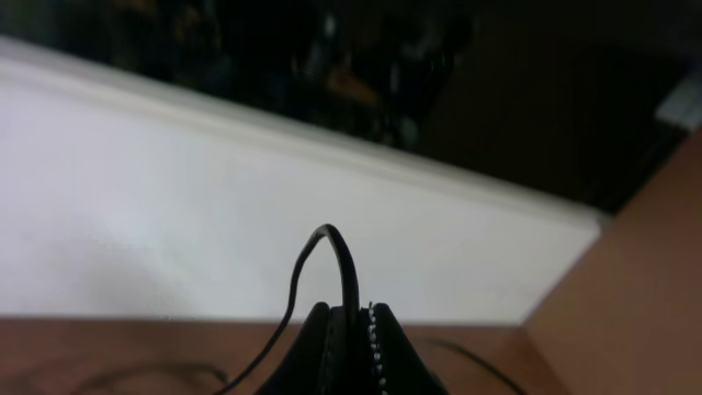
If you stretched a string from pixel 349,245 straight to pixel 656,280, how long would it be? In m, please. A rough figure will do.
0.69 m

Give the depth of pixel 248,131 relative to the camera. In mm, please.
466 mm

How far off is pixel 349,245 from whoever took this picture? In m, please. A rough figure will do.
0.63 m

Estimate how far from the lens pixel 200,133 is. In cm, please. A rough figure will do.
44 cm

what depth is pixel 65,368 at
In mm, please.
480 mm

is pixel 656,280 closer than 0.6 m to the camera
No

